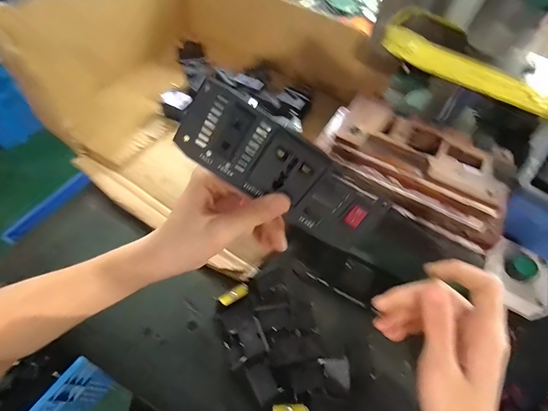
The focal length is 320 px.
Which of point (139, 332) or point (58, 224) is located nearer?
point (139, 332)

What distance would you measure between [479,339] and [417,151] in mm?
200

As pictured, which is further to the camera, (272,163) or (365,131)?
(365,131)

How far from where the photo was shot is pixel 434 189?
31.7cm

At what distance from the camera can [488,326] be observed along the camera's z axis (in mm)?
197

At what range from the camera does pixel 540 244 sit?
365 mm

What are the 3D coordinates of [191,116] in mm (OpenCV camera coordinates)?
(-53, -57, 205)

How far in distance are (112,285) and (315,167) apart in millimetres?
177

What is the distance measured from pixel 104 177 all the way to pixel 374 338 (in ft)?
1.239

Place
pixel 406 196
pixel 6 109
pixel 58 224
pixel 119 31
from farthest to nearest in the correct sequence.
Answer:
1. pixel 6 109
2. pixel 119 31
3. pixel 58 224
4. pixel 406 196

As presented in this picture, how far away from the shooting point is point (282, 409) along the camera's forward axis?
27.3 cm

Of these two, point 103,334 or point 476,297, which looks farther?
point 103,334

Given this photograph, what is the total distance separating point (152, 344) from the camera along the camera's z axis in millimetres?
318

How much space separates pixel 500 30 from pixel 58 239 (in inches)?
18.92

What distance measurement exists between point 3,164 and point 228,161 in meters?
1.339

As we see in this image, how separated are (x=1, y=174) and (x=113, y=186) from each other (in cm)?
108.5

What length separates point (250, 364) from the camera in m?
0.304

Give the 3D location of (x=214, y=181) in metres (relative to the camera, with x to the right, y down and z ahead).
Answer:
(-0.042, -0.017, 0.224)

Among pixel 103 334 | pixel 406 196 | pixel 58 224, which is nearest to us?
pixel 103 334

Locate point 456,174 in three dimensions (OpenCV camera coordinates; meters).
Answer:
(0.184, -0.031, 0.316)

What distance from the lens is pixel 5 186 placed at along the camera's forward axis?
1.178 m

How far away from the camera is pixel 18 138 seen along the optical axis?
1331mm

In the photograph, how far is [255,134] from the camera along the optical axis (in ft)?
0.657
